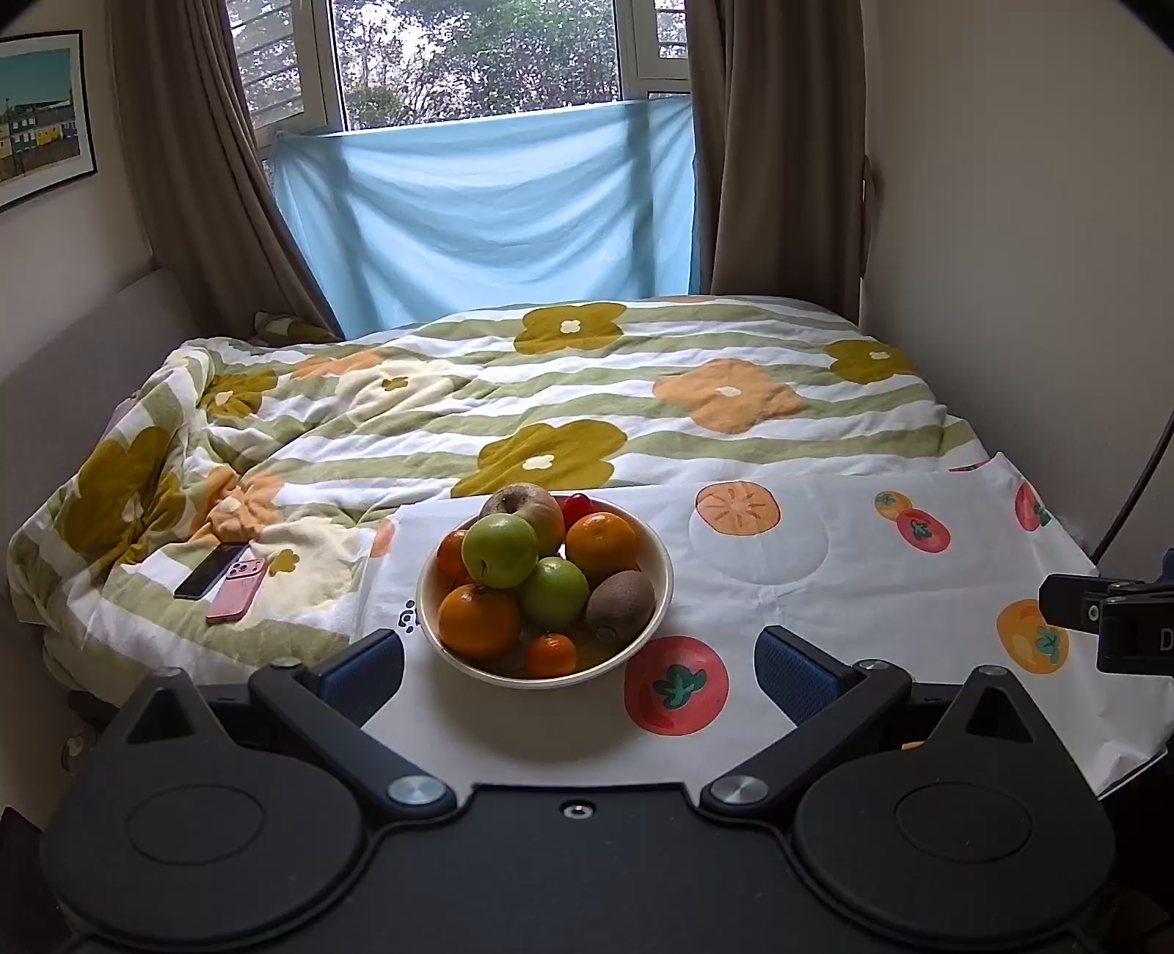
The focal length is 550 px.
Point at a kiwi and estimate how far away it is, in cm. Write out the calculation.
Pixel: (621, 604)
Edges: (599, 585), (642, 628)
Size in pixels = sqrt((642 - 599)^2 + (628 - 585)^2) = 61 px
True size: about 4.5 cm
Depth = focal length * true size / size in pixels = 550 * 4.5 / 61 = 40.6 cm
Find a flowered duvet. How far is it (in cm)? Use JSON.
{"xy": [291, 452], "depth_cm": 101.1}
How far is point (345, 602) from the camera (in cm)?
69.5
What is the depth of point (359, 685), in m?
0.113
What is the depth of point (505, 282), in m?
1.615
